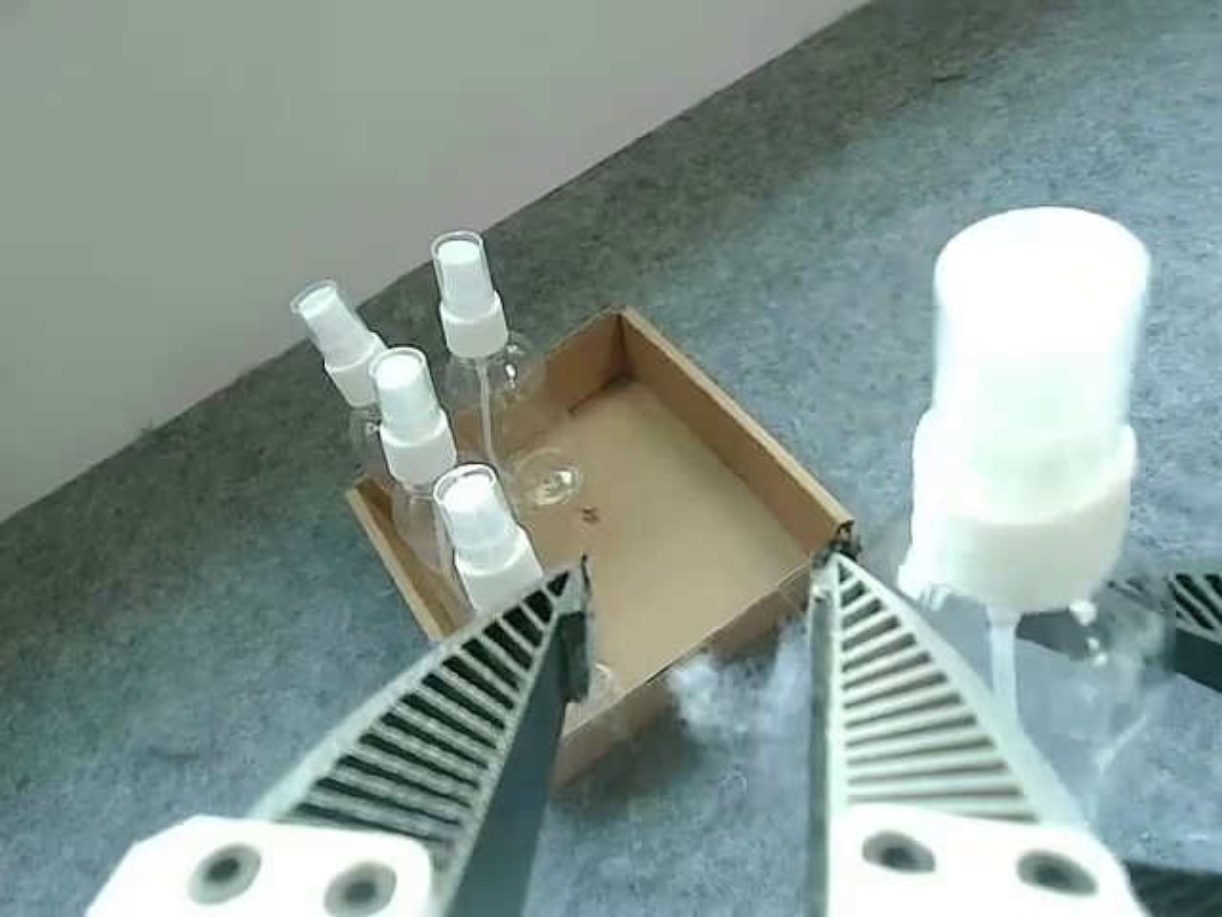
Any idea how wide the cap at <472, 314> is?
=> 1.9 centimeters.
Say the depth of the cardboard box at <697, 520>.
[A] 8.9 centimeters
[B] 22.5 centimeters
[C] 14.1 centimeters
[D] 35.8 centimeters
=> D
